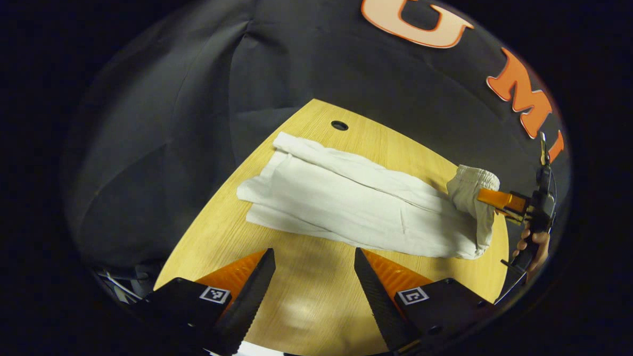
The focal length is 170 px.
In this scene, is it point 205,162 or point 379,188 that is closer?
point 379,188

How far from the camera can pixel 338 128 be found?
481mm

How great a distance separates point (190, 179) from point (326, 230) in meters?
0.65

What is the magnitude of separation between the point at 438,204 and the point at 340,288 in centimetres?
31.0

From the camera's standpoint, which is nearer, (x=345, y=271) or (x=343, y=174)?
(x=345, y=271)

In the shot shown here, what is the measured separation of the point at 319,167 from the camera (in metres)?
0.35

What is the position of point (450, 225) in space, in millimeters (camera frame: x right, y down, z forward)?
(317, 126, 296)

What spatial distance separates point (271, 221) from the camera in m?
0.25

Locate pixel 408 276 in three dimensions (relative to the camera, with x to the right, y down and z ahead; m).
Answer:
(0.064, 0.077, 0.087)

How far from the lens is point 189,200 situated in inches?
25.23

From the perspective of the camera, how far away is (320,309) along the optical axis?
0.17m

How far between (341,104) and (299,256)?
21.49 inches

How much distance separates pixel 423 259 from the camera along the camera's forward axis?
0.811 feet

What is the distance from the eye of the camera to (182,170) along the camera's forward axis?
524mm

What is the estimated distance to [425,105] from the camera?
396 millimetres

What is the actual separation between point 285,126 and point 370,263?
1.397ft

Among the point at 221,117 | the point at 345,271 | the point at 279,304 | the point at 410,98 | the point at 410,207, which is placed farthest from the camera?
the point at 221,117

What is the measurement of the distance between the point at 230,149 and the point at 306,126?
1.204 feet

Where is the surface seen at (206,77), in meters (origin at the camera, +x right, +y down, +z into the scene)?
(-0.347, -0.366, 0.362)

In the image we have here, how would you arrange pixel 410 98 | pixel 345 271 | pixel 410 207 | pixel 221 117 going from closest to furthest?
pixel 345 271, pixel 410 207, pixel 410 98, pixel 221 117

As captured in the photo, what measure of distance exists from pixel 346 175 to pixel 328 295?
0.26m

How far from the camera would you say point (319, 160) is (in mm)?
350
